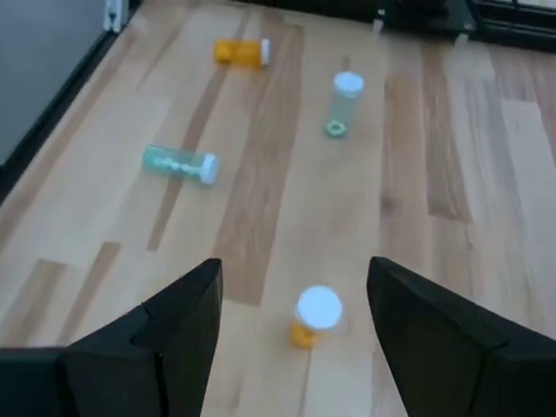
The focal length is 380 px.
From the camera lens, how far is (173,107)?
38.4 cm

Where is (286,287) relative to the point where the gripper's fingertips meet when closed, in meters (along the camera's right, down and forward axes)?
(0.001, 0.043, 0.181)

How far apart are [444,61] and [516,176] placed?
0.176 m

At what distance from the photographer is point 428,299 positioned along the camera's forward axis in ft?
0.254

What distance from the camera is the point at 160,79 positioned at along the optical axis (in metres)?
0.405

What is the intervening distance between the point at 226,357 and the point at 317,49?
369 millimetres

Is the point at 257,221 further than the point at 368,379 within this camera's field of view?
Yes

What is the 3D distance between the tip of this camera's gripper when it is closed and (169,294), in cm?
4.2

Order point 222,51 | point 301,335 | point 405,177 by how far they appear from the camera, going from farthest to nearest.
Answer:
point 222,51, point 405,177, point 301,335

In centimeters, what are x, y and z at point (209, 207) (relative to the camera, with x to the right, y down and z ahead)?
(-6.0, 0.0, 32.2)

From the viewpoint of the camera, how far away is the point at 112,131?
35.8cm

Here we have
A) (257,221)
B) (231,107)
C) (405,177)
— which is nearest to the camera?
(257,221)

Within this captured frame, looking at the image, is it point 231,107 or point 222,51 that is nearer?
point 231,107

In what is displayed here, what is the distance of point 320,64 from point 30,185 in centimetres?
33.0

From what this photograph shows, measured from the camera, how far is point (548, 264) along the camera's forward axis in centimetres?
32.4

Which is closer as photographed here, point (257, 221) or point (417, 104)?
point (257, 221)

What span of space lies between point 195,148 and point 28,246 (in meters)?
0.163

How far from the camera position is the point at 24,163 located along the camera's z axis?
325 millimetres

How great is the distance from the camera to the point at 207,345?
0.088 m

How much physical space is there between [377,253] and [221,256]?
0.128m

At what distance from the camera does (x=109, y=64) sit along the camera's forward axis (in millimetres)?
410

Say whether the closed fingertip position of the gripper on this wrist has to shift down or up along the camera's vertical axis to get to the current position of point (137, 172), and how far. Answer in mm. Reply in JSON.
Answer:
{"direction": "up", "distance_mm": 52}

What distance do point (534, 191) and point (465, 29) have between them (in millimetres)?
228

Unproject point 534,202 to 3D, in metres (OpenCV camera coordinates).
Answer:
(0.240, -0.006, 0.359)

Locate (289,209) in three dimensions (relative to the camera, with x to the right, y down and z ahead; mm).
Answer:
(9, 1, 330)

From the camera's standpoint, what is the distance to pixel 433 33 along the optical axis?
489 mm

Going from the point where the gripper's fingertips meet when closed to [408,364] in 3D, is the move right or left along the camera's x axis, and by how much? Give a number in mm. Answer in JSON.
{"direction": "right", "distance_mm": 23}
